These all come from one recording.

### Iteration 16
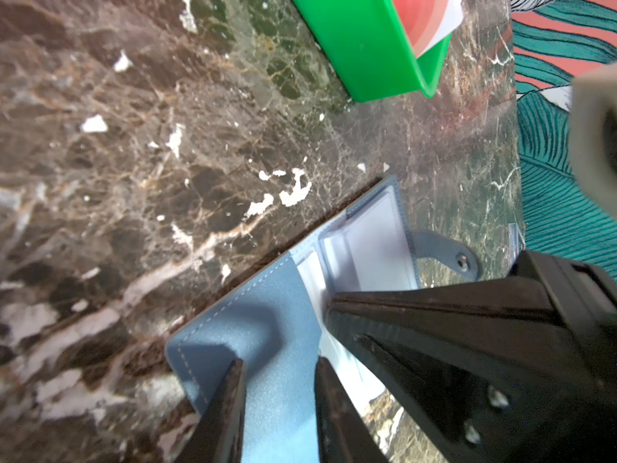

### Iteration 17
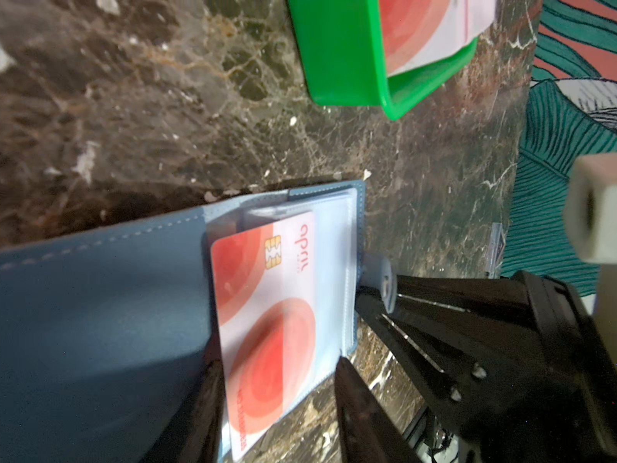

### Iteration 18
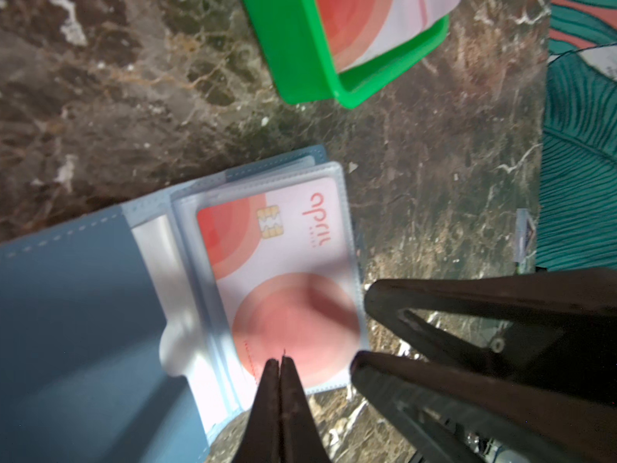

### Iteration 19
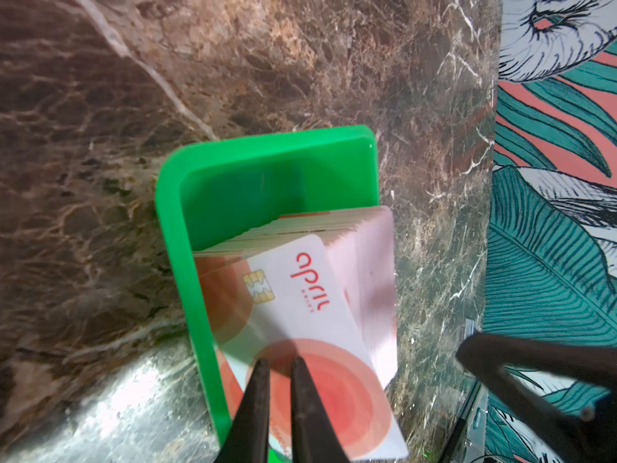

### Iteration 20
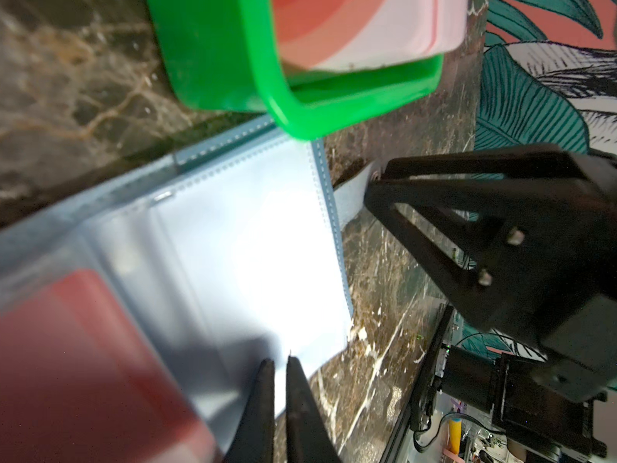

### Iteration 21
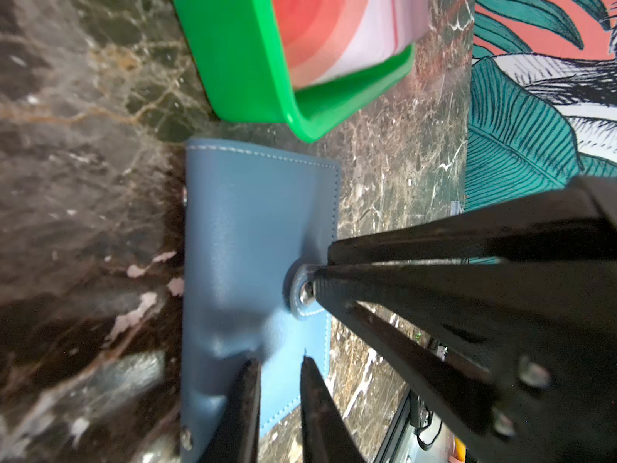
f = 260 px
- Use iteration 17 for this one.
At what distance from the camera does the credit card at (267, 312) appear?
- 95 mm
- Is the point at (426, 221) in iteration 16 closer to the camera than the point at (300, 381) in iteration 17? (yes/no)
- No
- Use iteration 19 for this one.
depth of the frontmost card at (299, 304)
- 85 mm
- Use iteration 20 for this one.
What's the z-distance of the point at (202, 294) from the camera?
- 69 mm
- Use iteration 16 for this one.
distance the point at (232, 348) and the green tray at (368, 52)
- 133 mm
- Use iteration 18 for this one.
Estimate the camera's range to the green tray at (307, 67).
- 93 mm
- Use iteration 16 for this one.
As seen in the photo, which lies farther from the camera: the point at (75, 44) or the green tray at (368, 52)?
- The green tray at (368, 52)
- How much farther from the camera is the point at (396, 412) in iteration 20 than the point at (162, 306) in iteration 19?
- 186 mm
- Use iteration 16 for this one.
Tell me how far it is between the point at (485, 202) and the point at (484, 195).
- 9 mm
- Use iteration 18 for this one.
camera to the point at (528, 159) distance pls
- 405 mm
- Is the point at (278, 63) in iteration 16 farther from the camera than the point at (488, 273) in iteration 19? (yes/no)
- No
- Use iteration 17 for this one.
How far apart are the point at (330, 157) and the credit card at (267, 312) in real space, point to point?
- 78 mm
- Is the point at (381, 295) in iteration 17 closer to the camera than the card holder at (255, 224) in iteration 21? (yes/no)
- No
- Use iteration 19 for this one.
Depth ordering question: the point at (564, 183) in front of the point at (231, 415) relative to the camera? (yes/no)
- No
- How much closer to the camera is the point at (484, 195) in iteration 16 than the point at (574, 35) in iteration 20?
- 87 mm
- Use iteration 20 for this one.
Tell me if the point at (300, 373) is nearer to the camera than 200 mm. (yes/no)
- Yes
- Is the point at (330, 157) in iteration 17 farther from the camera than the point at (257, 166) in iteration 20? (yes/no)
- Yes
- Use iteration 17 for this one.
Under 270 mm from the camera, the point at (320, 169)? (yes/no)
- Yes
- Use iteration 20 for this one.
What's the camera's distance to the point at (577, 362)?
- 102 mm
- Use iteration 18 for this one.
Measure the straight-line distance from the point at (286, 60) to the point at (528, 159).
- 439 mm
